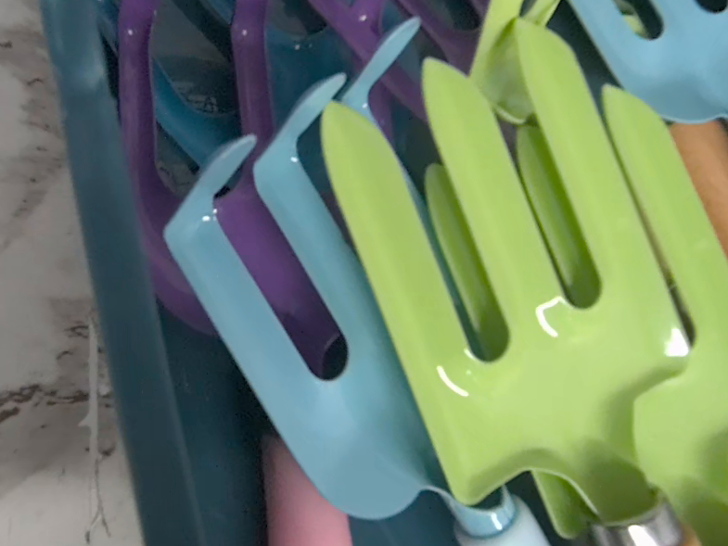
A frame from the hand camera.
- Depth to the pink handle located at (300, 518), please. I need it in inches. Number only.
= 5.4
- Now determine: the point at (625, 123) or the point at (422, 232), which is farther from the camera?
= point at (625, 123)
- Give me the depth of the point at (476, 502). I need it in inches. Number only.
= 5.4
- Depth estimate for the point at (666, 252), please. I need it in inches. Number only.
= 6.0
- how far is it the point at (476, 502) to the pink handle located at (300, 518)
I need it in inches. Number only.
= 1.4
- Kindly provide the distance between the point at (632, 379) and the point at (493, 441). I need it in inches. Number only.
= 1.3
